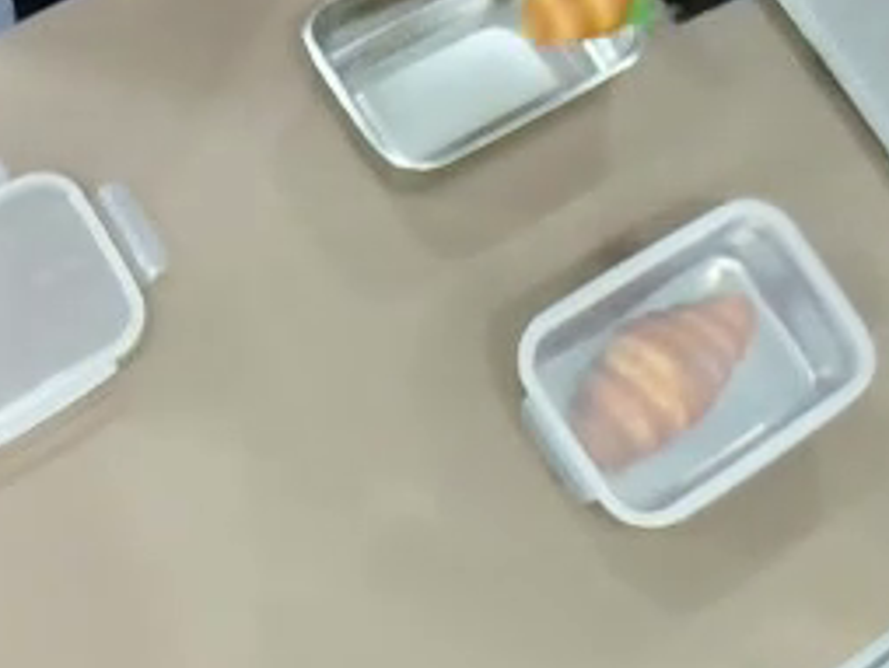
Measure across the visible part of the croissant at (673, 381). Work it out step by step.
True size ~ 6.5 cm
Opposite edges: (632, 326), (701, 419)
Size in the image = sqrt((701 - 632)**2 + (419 - 326)**2) = 116 px
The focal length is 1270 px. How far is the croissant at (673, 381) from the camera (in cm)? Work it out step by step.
Distance = focal length * true size / size in the image = 1270 * 6.5 / 116 = 71.2 cm
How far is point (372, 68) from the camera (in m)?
0.774
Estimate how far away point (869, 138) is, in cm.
80.0
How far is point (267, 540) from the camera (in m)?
0.695
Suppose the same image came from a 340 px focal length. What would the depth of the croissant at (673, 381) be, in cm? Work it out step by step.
Distance = focal length * true size / size in the image = 340 * 6.5 / 116 = 19.1 cm
